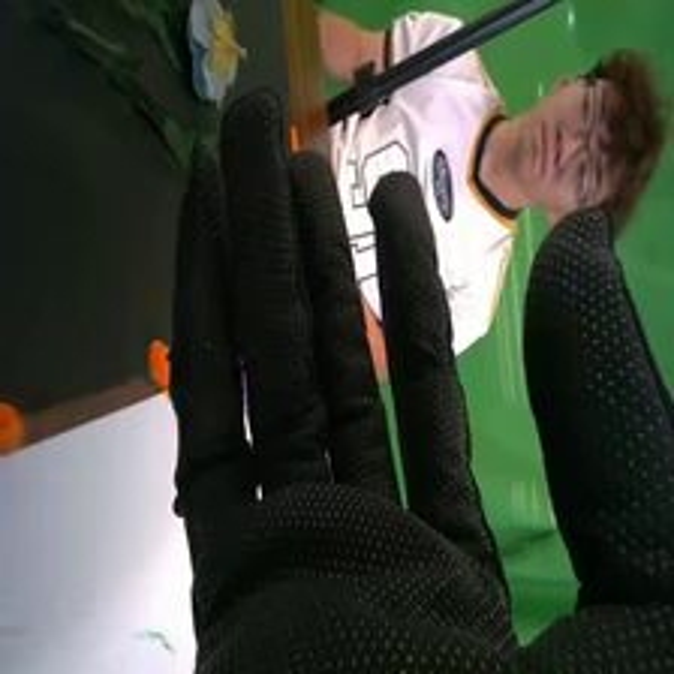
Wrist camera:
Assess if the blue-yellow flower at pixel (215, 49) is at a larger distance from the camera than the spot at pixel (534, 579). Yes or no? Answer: No.
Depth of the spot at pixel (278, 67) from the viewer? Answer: 36.6 cm or so.
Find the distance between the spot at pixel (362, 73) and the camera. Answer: About 51.3 cm.
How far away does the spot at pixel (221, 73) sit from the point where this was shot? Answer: I'd say 24.7 cm.
